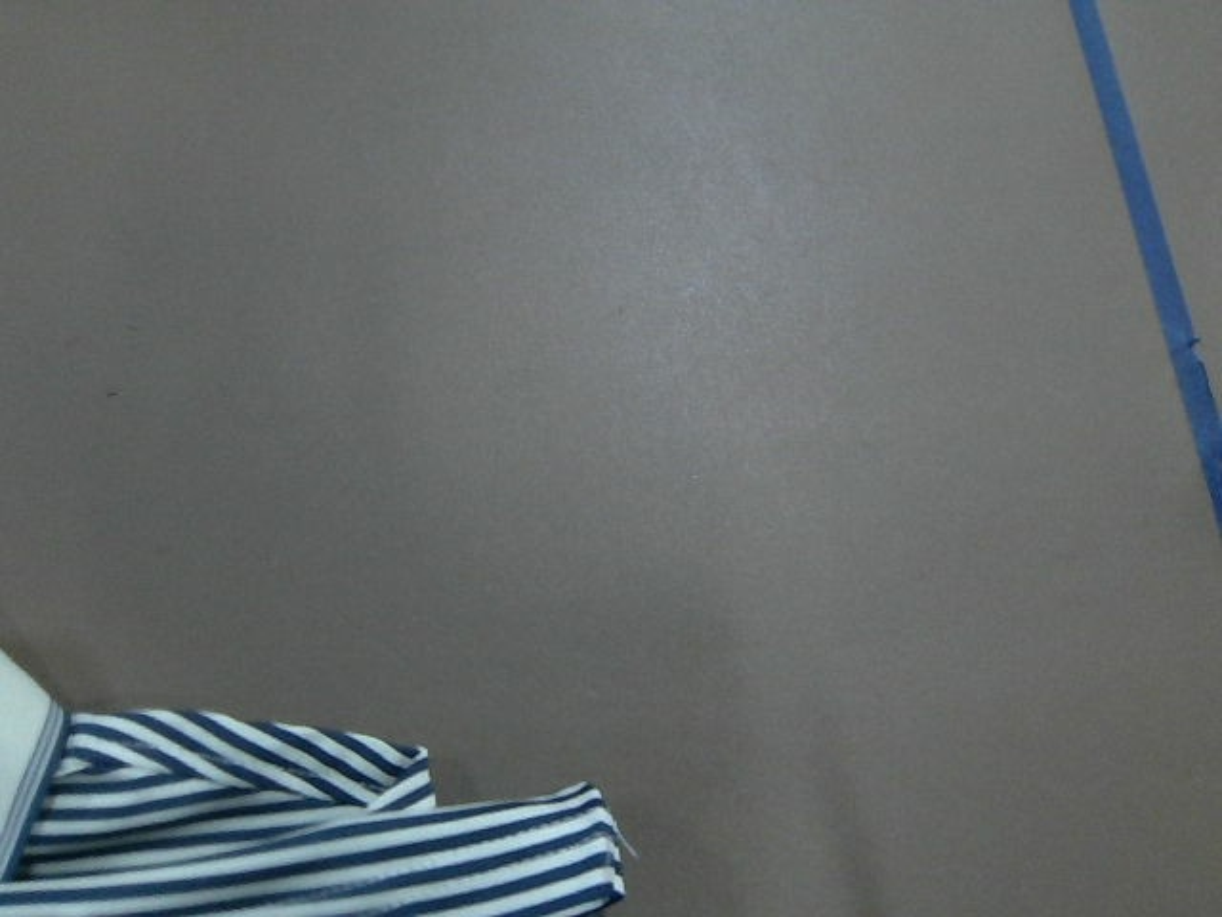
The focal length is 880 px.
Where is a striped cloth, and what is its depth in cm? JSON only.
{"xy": [176, 812], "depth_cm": 22.1}
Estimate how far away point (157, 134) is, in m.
0.284
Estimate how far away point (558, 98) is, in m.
0.294
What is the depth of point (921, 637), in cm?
24.9
